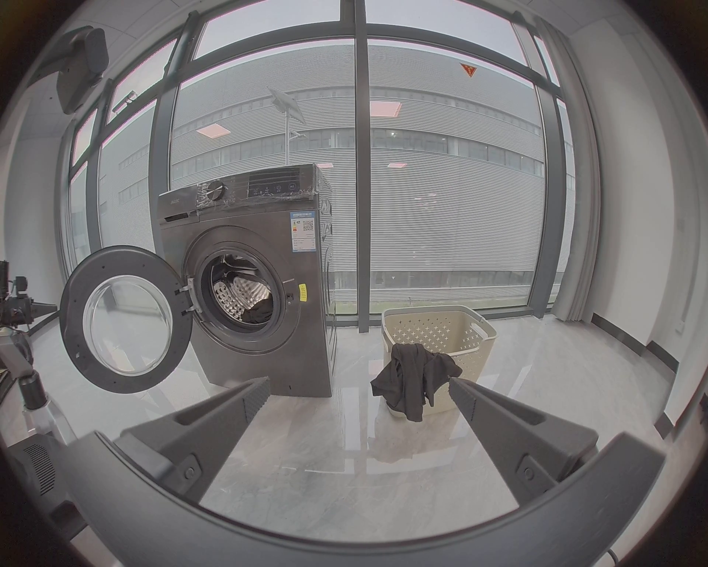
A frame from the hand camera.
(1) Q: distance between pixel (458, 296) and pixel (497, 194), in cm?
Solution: 76.5 cm
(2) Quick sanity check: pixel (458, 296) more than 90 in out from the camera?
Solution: nope
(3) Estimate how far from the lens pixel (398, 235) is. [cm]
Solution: 111.8 cm
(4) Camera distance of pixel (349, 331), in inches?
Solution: 47.5 in
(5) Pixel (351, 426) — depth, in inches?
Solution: 23.6 in
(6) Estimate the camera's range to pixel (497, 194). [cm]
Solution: 102.9 cm
